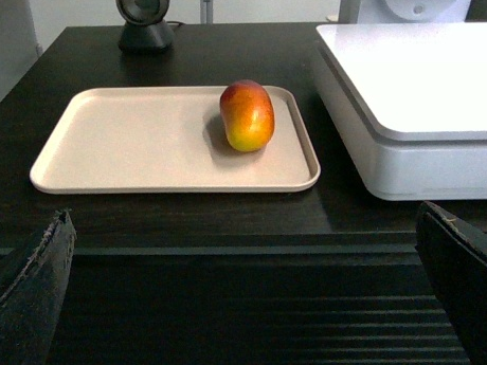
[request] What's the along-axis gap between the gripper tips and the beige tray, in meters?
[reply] 0.340
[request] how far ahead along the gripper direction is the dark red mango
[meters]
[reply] 0.323
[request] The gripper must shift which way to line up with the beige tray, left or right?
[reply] left
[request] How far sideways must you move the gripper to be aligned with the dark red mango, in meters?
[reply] right 0.038
